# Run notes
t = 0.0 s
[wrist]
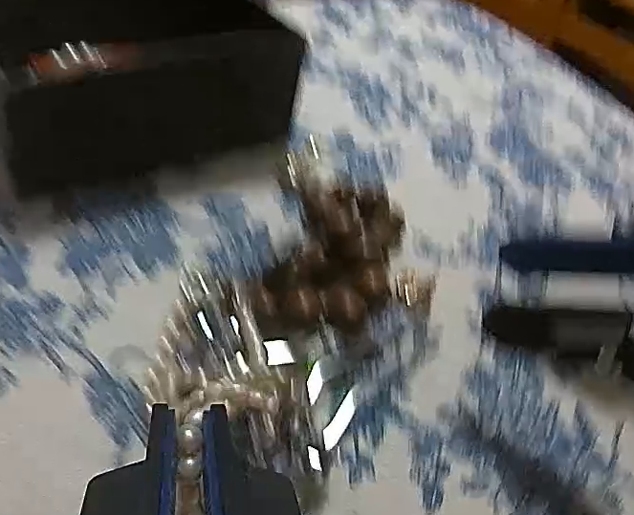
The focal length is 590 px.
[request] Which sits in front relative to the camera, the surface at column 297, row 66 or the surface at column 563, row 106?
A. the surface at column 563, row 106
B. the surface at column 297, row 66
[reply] B.
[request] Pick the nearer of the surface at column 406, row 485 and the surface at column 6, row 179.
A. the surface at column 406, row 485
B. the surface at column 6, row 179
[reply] A.
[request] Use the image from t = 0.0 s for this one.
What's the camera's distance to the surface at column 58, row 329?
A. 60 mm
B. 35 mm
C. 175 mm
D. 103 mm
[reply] C.
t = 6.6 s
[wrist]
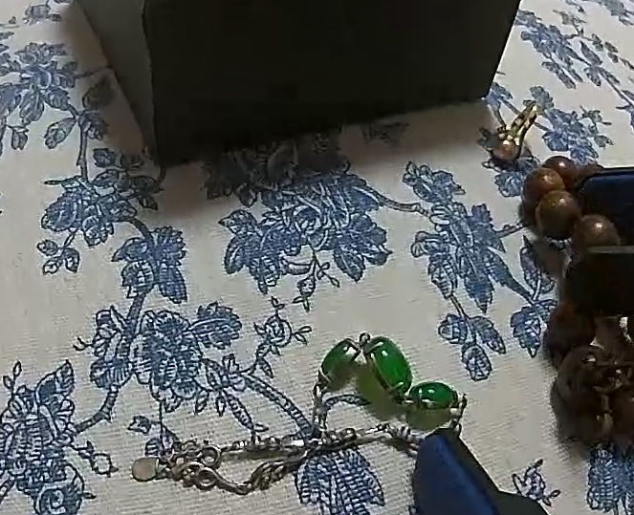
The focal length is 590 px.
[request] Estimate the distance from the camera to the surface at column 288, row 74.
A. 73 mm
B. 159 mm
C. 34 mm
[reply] B.
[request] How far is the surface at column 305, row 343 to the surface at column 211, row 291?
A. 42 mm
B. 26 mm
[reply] B.
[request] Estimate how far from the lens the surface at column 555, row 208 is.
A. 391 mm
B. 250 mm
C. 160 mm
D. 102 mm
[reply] C.
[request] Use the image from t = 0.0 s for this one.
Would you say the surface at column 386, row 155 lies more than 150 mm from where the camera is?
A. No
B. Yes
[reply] B.
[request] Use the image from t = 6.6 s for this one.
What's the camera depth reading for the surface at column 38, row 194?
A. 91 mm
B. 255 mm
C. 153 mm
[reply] C.
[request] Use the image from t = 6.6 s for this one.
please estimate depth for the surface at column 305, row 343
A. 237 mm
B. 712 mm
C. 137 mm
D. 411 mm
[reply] C.
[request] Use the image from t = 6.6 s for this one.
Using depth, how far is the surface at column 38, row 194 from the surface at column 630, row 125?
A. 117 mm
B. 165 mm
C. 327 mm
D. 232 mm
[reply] D.
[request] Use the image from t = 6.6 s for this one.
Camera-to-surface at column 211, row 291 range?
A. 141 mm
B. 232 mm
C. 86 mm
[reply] A.
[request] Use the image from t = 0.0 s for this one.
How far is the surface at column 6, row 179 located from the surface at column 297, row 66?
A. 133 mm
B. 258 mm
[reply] A.
